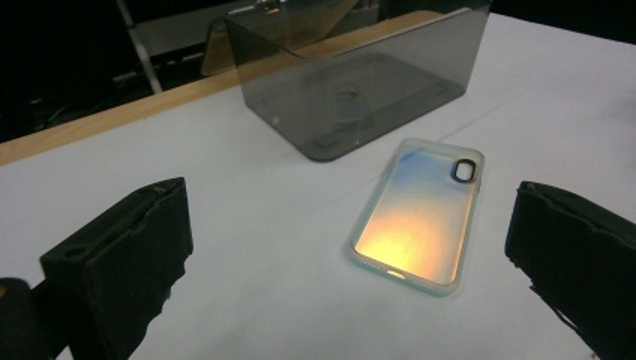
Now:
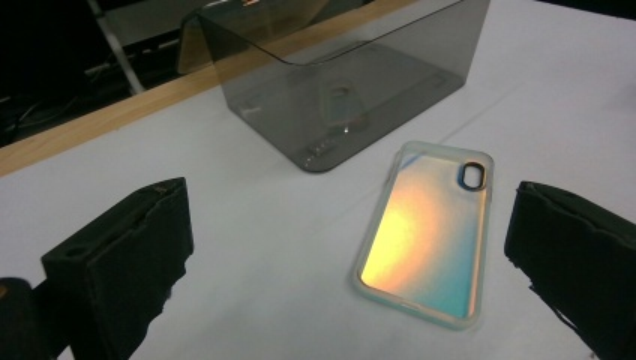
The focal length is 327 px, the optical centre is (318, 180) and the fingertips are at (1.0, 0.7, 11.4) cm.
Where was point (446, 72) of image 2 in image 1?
[447, 82]
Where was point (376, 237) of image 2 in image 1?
[371, 216]
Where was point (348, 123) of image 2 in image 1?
[354, 121]
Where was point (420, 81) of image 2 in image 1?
[423, 89]
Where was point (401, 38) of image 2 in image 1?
[405, 48]
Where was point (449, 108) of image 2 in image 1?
[448, 113]
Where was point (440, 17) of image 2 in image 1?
[440, 29]
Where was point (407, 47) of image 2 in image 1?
[411, 57]
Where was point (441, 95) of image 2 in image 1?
[442, 101]
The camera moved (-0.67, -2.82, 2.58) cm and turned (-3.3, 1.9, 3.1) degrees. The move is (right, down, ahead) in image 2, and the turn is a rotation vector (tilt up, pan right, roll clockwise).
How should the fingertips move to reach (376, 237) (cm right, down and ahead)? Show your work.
Match in image 1: (371, 216)
Lens distortion: small
Corrected for the turn = (371, 216) rotated by (3.3, -1.9, -3.1) degrees = (361, 194)
Disparity in y = 194 − 237 = -43 px
Pixels from centre = 194 − 180 = 14 px
Depth = (focal length × move down − pixels from centre × move ahead) / disparity = (327 × (-2.82) − 14 × 2.58) / (-43) = (-922.14 − 36.12) / (-43) = -958.26 / (-43) = 22.3 cm
Right of the camera = (x − centre x) × depth / focal length = (376 − 318) × 22.3 / 327 = 4.0 cm
Down from the camera = (y − centre y) × depth / focal length = (237 − 180) × 22.3 / 327 = 3.9 cm
Offset = (right, down, depth) − fingertips = (4.0, 3.9, 22.3) − (1.0, 0.7, 11.4) = (3.0, 3.2, 10.9) cm
Between the fingers? no
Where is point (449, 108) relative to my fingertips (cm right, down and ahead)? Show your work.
Match in image 1: (448, 113)
Lens distortion: small
Corrected for the turn = (448, 113) rotated by (3.3, -1.9, -3.1) degrees = (433, 87)
Disparity in y = 87 − 108 = -21 px
Pixels from centre = 87 − 180 = -93 px
Depth = (focal length × move down − pixels from centre × move ahead) / disparity = (327 × (-2.82) − (-93) × 2.58) / (-21) = (-922.14 − (-239.94)) / (-21) = -682.2 / (-21) = 32.5 cm
Right of the camera = (x − centre x) × depth / focal length = (449 − 318) × 32.5 / 327 = 13.0 cm
Down from the camera = (y − centre y) × depth / focal length = (108 − 180) × 32.5 / 327 = -7.2 cm
Offset = (right, down, depth) − fingertips = (13.0, -7.2, 32.5) − (1.0, 0.7, 11.4) = (12.0, -7.9, 21.1) cm
Between the fingers? no
